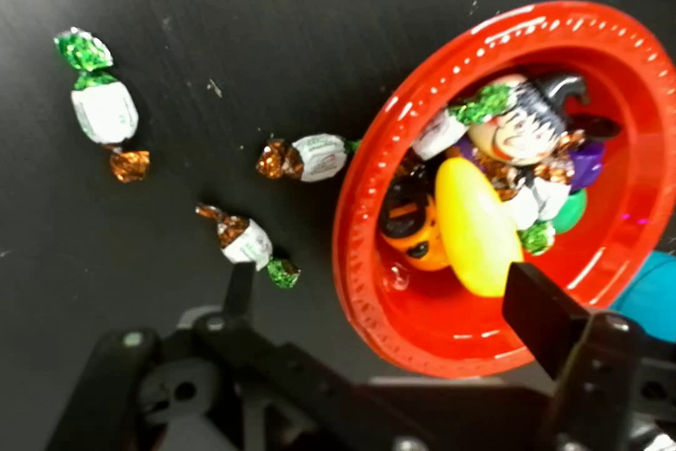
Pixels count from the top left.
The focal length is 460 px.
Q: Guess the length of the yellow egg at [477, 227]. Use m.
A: about 0.063 meters
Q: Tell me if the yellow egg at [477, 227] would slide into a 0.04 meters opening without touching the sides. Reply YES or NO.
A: YES
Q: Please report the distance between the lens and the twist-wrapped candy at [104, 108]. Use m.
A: about 0.178 meters
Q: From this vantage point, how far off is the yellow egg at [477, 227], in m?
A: about 0.187 meters
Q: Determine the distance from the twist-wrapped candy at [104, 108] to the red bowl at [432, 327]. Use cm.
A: about 17.7 centimeters
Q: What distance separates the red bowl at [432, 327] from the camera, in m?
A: about 0.226 meters
